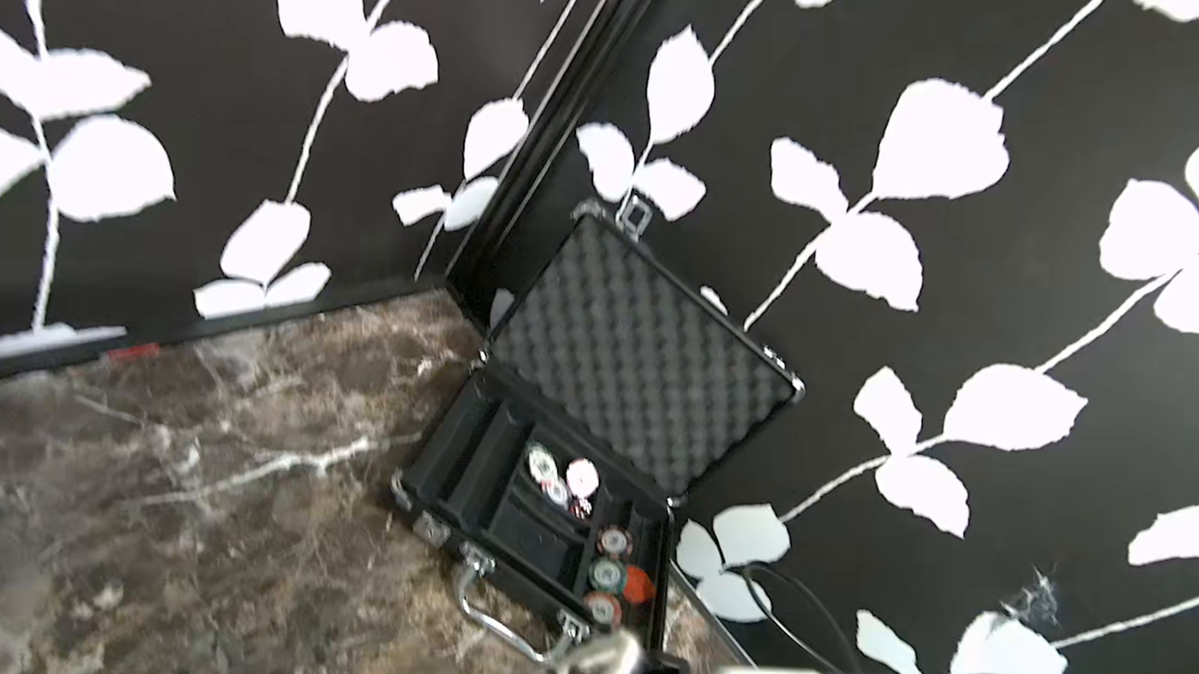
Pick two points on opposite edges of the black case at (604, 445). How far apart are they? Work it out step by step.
True span ≈ 36.9 cm
Opposite edges: (482, 624), (705, 299)
Span in the image = √((705 − 482)² + (624 − 299)²) = 394 px
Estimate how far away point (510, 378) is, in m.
0.672
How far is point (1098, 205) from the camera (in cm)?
47.2
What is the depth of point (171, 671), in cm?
36.4
